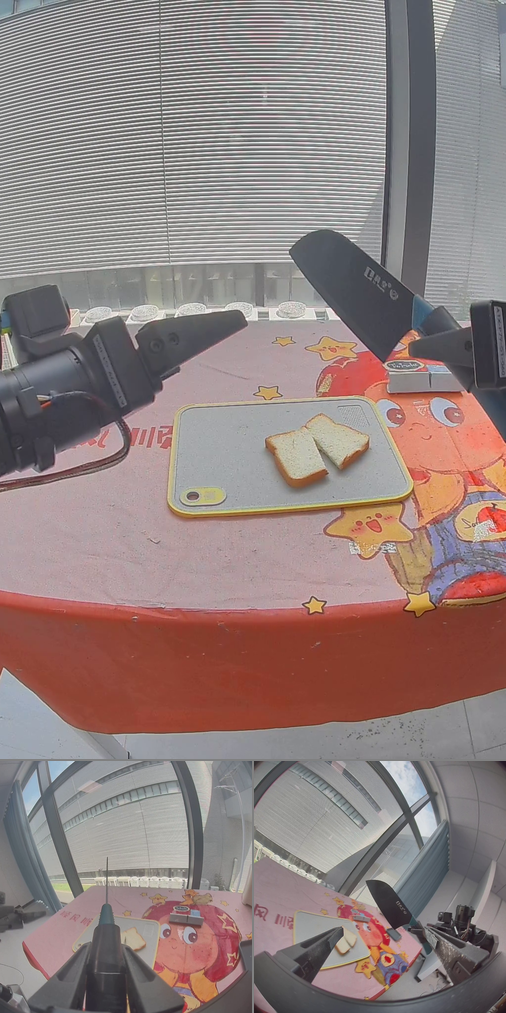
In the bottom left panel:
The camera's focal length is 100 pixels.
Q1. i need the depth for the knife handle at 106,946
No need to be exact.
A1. 3in

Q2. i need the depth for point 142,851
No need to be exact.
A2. 37in

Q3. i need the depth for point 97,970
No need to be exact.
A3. 2in

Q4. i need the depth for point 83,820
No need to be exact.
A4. 38in

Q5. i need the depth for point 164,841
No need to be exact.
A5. 32in

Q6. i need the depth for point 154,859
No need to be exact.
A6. 37in

